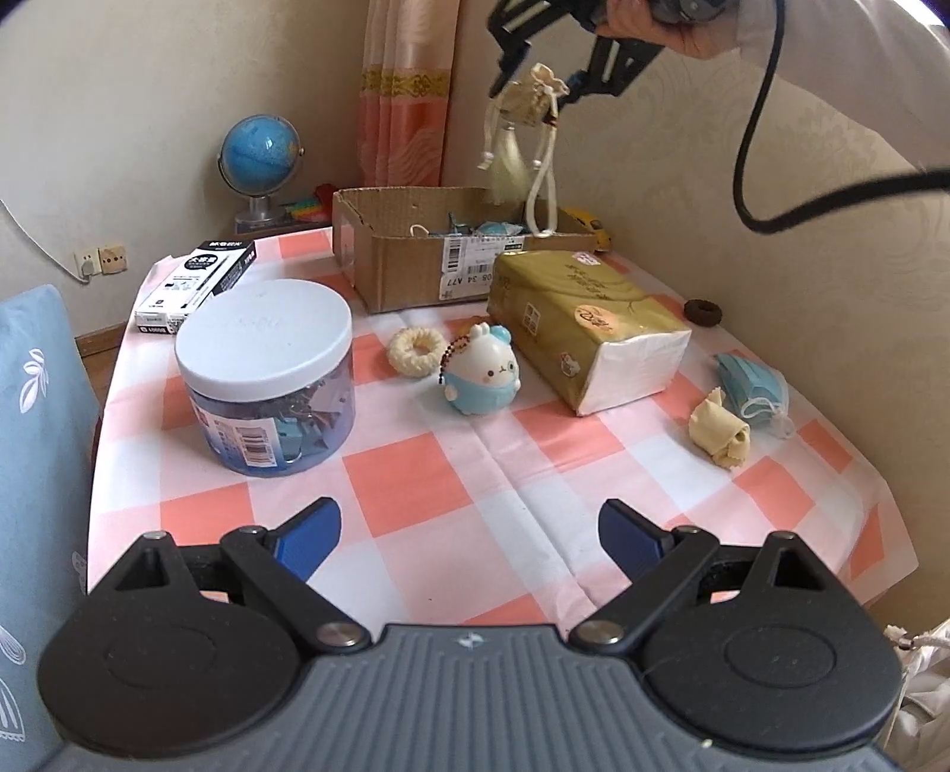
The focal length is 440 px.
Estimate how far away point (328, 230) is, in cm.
48.0
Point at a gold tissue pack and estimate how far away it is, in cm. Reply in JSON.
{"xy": [585, 333], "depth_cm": 26.2}
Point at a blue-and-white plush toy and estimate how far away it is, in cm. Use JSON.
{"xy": [483, 377], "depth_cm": 25.3}
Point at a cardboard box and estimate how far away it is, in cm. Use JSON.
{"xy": [404, 268], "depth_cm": 33.0}
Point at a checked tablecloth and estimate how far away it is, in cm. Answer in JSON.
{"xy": [416, 475], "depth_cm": 23.7}
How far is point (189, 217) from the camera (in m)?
0.996
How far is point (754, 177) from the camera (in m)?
0.350
